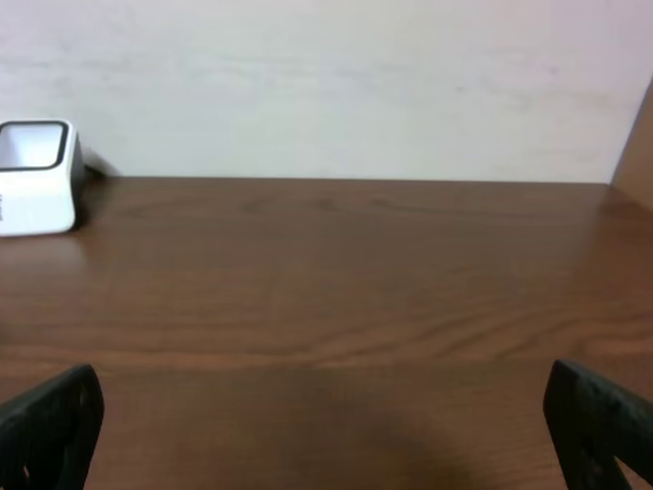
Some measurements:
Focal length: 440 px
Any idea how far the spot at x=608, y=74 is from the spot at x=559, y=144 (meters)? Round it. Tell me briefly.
0.10 m or so.
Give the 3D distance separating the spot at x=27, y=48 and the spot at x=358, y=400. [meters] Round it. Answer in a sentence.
It comes to 0.53 m.
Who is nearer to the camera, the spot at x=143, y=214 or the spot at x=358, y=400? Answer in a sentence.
The spot at x=358, y=400 is in front.
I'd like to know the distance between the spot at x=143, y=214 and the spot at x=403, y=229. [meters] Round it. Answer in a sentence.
It comes to 0.30 m.
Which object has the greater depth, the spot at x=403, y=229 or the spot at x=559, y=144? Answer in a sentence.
It's the spot at x=559, y=144.
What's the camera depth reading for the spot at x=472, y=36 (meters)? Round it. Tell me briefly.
0.54 m or so.
